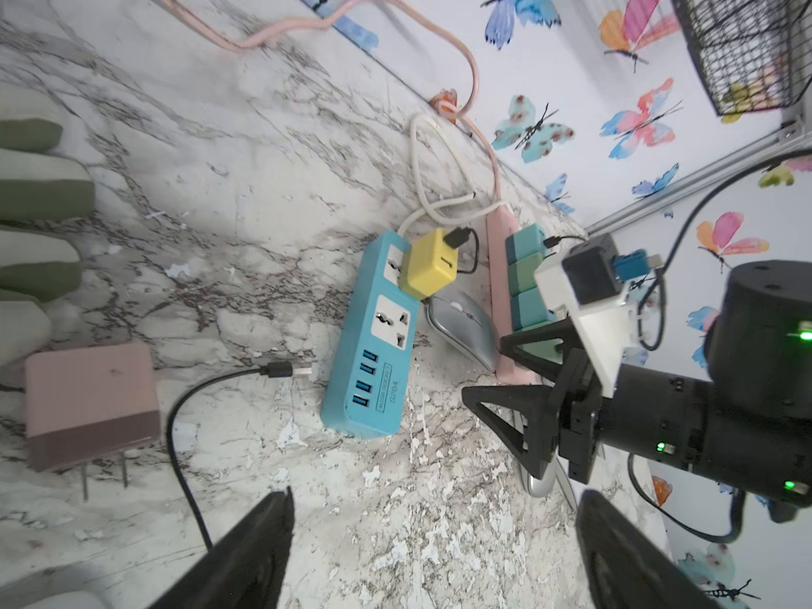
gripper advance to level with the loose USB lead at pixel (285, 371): 11.9 centimetres.
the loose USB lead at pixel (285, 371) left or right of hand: Left.
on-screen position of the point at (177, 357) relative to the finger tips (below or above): Above.
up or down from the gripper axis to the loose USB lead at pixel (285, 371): Down.
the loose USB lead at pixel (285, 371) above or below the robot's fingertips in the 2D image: Above.
